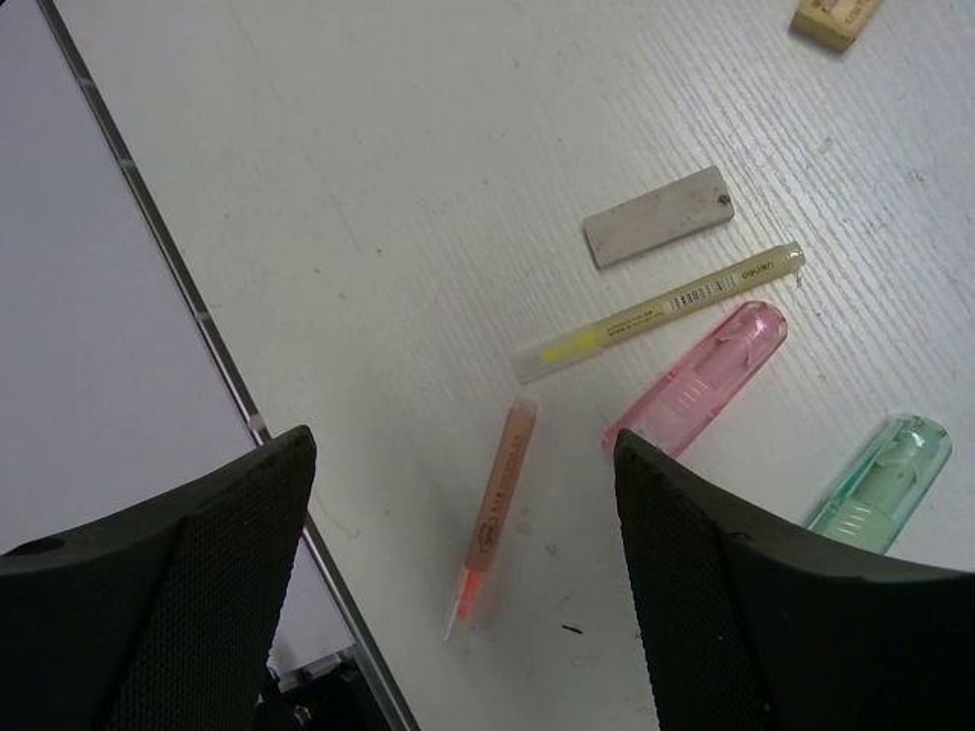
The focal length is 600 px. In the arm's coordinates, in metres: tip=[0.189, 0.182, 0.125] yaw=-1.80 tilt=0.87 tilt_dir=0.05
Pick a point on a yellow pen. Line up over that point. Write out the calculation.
Yellow pen: pixel (783, 259)
Where the gripper would land: (554, 398)
Error right in the picture: about 0.087 m
Error up in the picture: about 0.055 m
Picture right, in the arm's axes = (cos(yaw), sin(yaw)) = (cos(-1.80), sin(-1.80)) = (-0.227, -0.974)
Picture up, in the arm's axes = (-sin(yaw), cos(yaw)) = (0.974, -0.227)
Move = error right * picture right + error up * picture up = 0.087 * (-0.227, -0.974) + 0.055 * (0.974, -0.227) = (0.034, -0.097) m
Goal = tip + move = (0.189, 0.182) + (0.034, -0.097) = (0.223, 0.085) m
Distance to move = sqrt(0.034^2 + (-0.097)^2) = 0.103 m
Lined up already (within 0.02 m)? 0.103 >= 0.02, so no
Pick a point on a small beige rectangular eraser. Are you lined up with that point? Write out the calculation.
Small beige rectangular eraser: pixel (692, 204)
Where the gripper would land: (554, 398)
Error right in the picture: about 0.054 m
Error up in the picture: about 0.076 m
Picture right, in the arm's axes = (cos(yaw), sin(yaw)) = (cos(-1.80), sin(-1.80)) = (-0.227, -0.974)
Picture up, in the arm's axes = (-sin(yaw), cos(yaw)) = (0.974, -0.227)
Move = error right * picture right + error up * picture up = 0.054 * (-0.227, -0.974) + 0.076 * (0.974, -0.227) = (0.062, -0.070) m
Goal = tip + move = (0.189, 0.182) + (0.062, -0.070) = (0.251, 0.112) m
Distance to move = sqrt(0.062^2 + (-0.070)^2) = 0.094 m
Lined up (within 0.02 m)? 0.094 >= 0.02, so no
